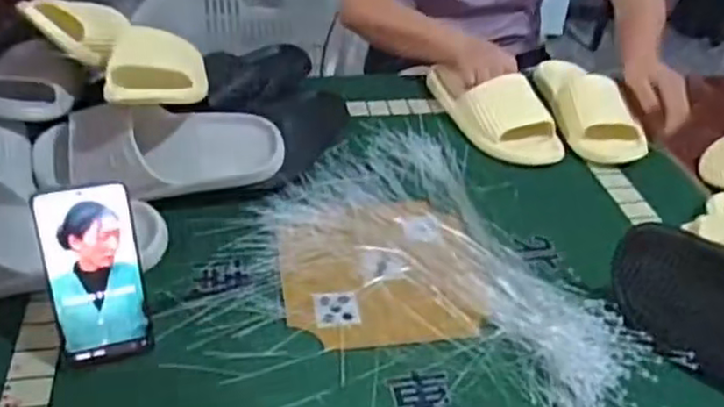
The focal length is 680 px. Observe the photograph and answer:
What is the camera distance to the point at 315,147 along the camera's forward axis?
890 millimetres

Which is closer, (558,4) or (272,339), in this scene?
(272,339)

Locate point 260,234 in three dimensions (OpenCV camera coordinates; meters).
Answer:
(-0.112, 0.034, 0.754)

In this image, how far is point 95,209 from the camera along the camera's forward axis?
1.841 ft

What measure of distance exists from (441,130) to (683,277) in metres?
0.415

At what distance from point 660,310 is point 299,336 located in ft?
1.113

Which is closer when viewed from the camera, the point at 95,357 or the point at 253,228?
the point at 95,357

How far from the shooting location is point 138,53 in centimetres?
75.0

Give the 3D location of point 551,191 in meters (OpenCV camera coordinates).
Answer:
(0.236, -0.015, 0.850)

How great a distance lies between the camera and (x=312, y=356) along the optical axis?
62.4 cm

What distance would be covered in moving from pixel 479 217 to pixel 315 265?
0.206 metres

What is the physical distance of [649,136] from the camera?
0.953 metres

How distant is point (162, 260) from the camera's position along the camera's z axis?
703 millimetres

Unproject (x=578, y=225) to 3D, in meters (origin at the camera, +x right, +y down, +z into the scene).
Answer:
(0.253, 0.026, 0.798)

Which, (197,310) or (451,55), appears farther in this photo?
(451,55)

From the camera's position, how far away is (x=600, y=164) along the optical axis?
921 mm

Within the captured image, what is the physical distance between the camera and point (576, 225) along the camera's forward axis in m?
0.799

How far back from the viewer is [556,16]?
2.686 m

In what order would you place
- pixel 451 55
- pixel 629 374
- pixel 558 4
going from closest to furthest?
pixel 629 374 → pixel 451 55 → pixel 558 4

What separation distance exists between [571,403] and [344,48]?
1148 millimetres

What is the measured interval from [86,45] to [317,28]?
1.011 metres

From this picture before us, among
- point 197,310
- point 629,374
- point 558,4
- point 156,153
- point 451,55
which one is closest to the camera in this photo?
point 629,374

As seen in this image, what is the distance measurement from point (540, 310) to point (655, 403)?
5.11 inches
